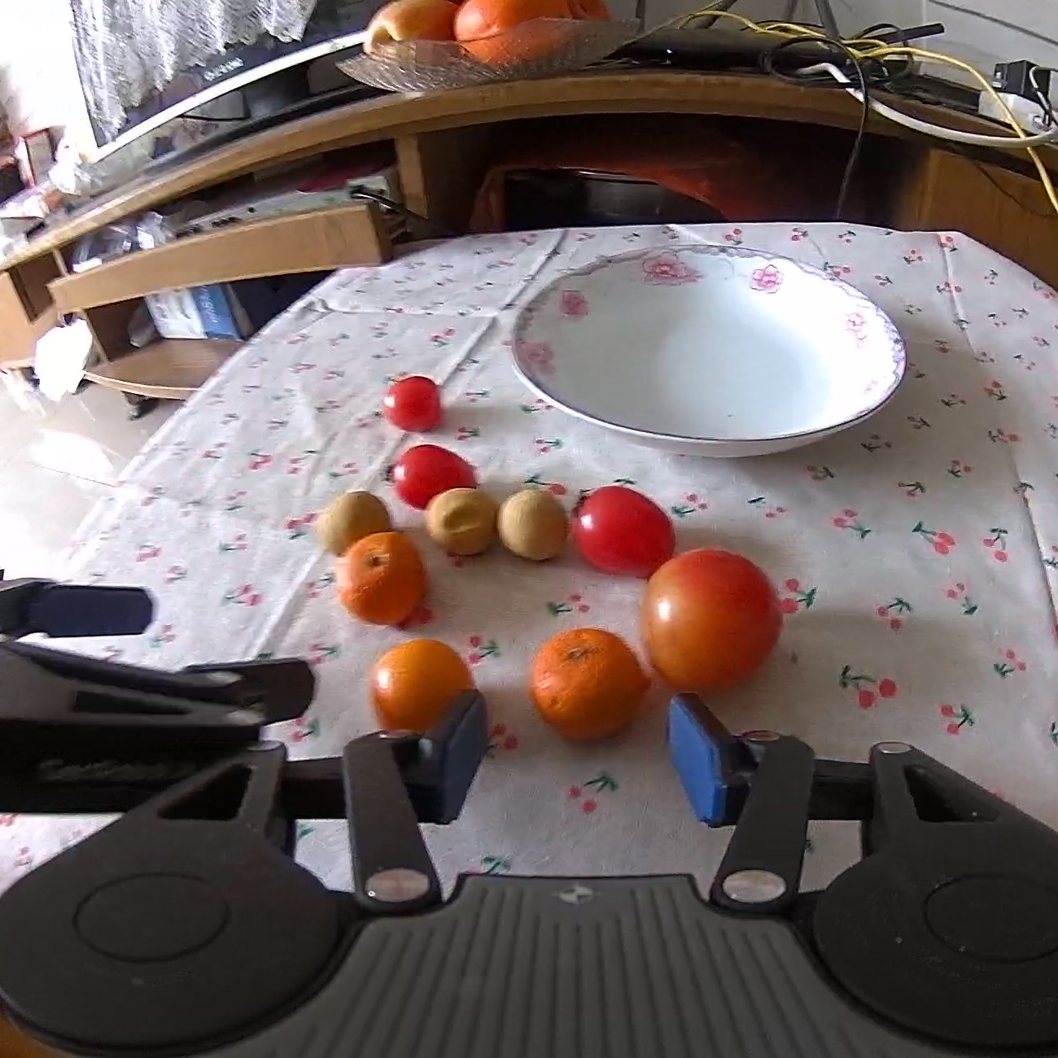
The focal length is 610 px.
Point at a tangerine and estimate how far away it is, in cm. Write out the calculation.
Location: (591, 684)
Opposite edges: (557, 635), (615, 732)
Span in the image = √((615 − 557)² + (732 − 635)²) = 113 px
Real span ≈ 3.2 cm
Depth = focal length × real span ÷ span in the image = 610 × 3.2 ÷ 113 = 17.3 cm
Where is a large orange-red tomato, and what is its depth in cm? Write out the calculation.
Location: (713, 618)
Opposite edges: (642, 632), (780, 604)
Span in the image = √((780 − 642)² + (632 − 604)²) = 141 px
Real span ≈ 4.0 cm
Depth = focal length × real span ÷ span in the image = 610 × 4.0 ÷ 141 = 17.3 cm
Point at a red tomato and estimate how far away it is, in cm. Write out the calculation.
Location: (622, 531)
Opposite edges: (572, 519), (674, 544)
Span in the image = √((674 − 572)² + (544 − 519)²) = 105 px
Real span ≈ 3.5 cm
Depth = focal length × real span ÷ span in the image = 610 × 3.5 ÷ 105 = 20.3 cm
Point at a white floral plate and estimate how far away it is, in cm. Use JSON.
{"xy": [699, 351], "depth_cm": 29.0}
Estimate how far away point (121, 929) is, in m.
0.038
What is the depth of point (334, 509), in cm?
21.8
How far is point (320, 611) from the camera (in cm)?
21.8
